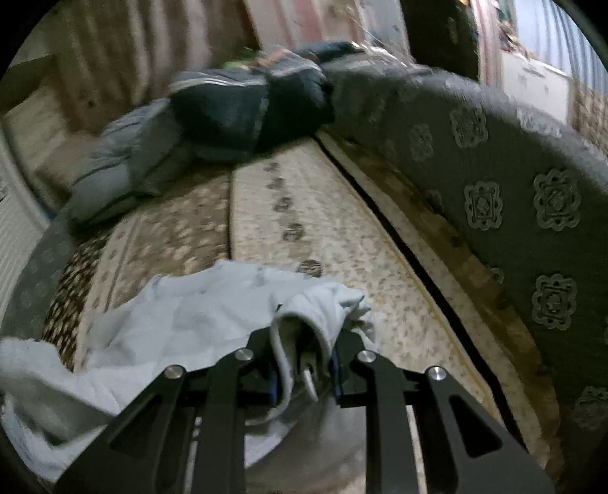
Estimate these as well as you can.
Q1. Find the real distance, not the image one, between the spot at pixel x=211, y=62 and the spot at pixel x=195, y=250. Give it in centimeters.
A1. 168.2

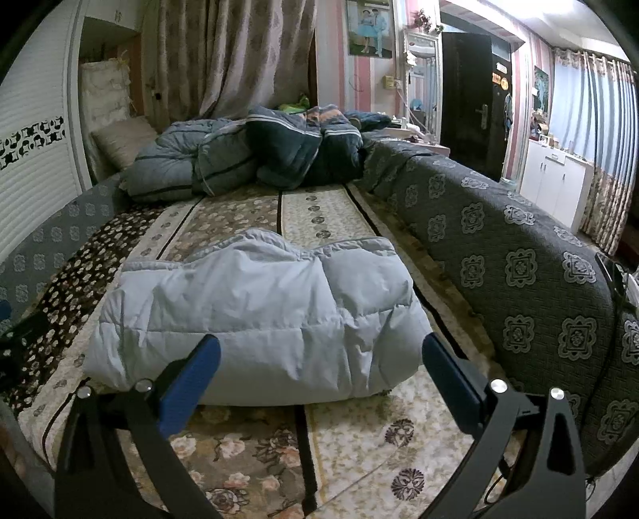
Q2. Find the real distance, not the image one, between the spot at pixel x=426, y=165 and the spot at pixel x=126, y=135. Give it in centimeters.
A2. 207.8

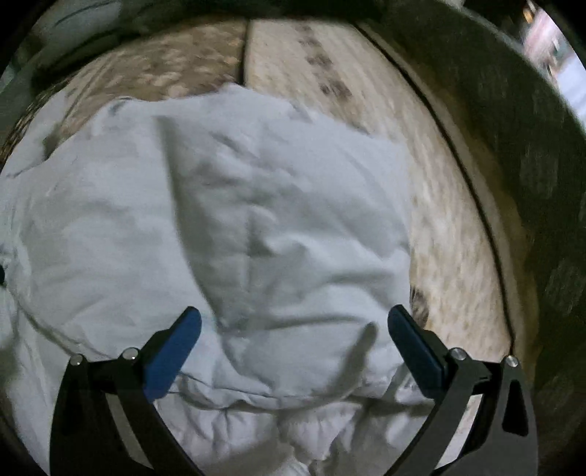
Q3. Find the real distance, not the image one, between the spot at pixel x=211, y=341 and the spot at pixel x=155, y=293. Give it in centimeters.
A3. 4.3

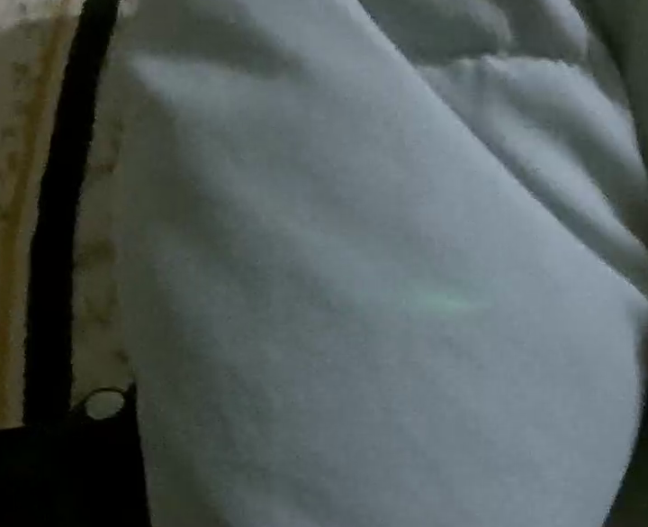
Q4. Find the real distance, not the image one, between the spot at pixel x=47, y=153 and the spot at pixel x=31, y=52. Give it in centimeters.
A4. 4.9

